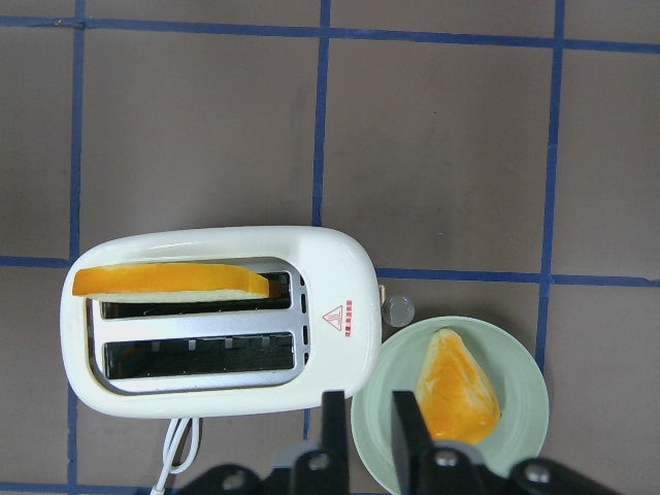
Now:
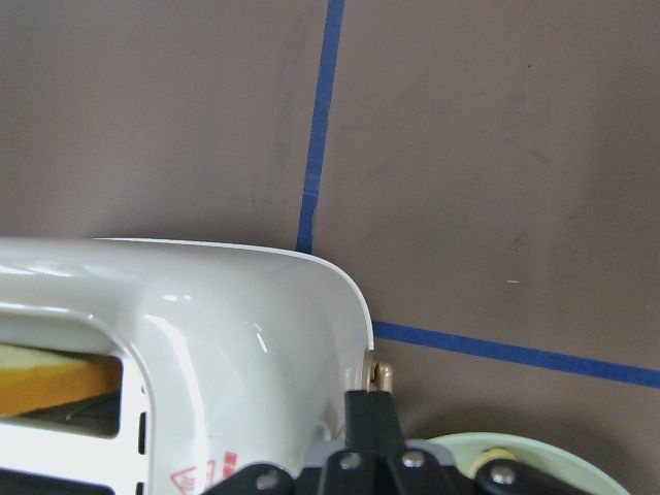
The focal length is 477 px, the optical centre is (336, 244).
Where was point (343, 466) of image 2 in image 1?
on the gripper
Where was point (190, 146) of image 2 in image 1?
[235, 172]
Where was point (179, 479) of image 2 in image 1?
[327, 317]
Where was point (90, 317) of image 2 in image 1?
[276, 253]
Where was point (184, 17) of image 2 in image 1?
[223, 90]
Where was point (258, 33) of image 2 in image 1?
[274, 99]
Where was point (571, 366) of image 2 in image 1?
[476, 277]
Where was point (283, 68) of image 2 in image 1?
[292, 120]
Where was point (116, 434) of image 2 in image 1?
[289, 306]
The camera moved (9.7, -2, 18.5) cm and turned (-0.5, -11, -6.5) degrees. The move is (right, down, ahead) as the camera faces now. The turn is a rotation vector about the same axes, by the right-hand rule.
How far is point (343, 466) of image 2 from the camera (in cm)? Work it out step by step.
In image 1: it moves with the camera, so can't triangulate
Estimated depth: about 11.1 cm
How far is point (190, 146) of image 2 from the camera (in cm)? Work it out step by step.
In image 1: (235, 172)
Lens distortion: small
Corrected for the turn = (235, 172) rotated by (0.5, 11, 6.5) degrees = (337, 164)
Disparity in x = 337 - 190 = 147 px
Pixels from centre = 337 - 336 = 1 px
Depth = (focal length * move right - pixels from centre * move ahead) / disparity = (477 * 9.7 - 1 * 18.5) / 147 = (4626.9 - 18.5) / 147 = 4608.4 / 147 = 31.3 cm
